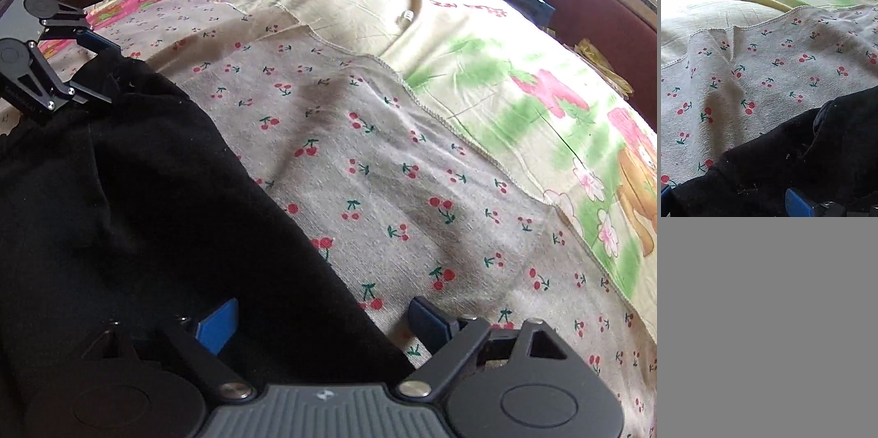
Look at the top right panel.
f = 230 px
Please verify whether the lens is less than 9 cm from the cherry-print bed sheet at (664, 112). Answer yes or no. no
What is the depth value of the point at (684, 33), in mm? 270 mm
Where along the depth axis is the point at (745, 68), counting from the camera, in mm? 236 mm
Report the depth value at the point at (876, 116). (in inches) 7.1 in
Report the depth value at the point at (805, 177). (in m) 0.149 m
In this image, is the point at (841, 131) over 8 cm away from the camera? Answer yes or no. yes
